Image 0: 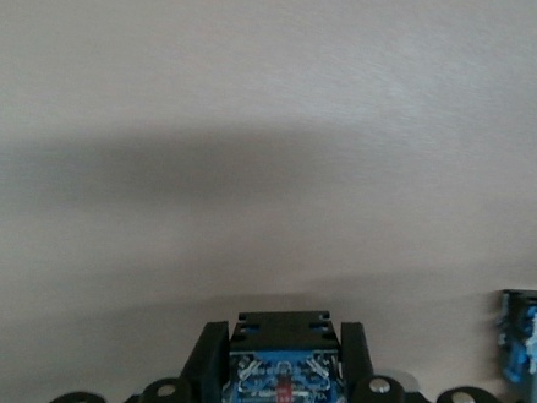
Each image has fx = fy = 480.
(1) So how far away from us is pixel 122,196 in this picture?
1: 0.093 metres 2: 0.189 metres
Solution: 2
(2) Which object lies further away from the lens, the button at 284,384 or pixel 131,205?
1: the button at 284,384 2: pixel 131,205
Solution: 2
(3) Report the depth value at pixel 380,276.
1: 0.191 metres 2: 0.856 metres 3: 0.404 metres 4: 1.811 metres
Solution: 1
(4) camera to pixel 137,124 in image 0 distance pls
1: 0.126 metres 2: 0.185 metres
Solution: 2
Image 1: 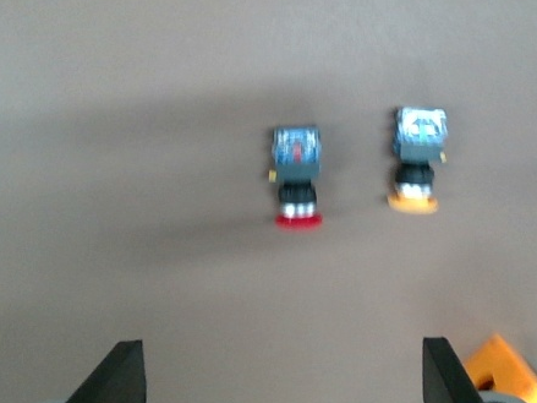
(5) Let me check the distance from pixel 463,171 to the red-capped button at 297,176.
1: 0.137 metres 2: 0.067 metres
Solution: 1
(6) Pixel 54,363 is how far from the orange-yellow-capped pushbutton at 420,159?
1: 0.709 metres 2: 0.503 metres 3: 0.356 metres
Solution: 3
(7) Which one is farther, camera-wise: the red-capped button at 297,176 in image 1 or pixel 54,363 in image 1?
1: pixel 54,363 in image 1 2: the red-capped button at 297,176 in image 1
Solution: 1
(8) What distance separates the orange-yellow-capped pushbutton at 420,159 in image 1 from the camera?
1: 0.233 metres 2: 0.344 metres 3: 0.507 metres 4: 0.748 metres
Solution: 2
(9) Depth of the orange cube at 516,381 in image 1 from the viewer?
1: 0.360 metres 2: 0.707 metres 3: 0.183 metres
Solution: 1
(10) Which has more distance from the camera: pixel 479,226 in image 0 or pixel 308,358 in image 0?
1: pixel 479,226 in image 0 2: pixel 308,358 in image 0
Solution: 1
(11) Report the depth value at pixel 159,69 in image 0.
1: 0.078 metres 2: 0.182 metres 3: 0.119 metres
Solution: 2
